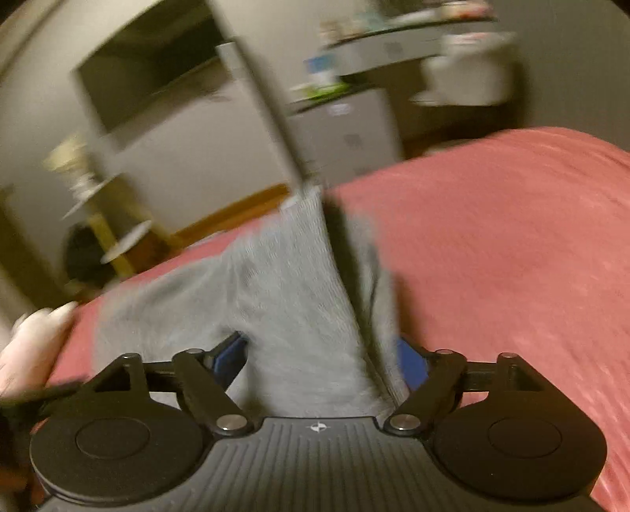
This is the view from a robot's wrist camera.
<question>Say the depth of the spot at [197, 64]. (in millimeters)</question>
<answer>Roughly 1246 millimeters from the viewpoint.</answer>
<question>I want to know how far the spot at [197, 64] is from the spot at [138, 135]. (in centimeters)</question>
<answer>approx 61.4 centimeters</answer>
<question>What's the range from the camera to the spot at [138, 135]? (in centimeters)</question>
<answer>Close to 148.5 centimeters.</answer>
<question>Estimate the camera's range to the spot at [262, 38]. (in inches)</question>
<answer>47.7 inches or so.</answer>
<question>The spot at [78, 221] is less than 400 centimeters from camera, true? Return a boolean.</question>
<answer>true</answer>
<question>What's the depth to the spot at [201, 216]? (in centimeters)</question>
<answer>188.7 centimeters or so.</answer>
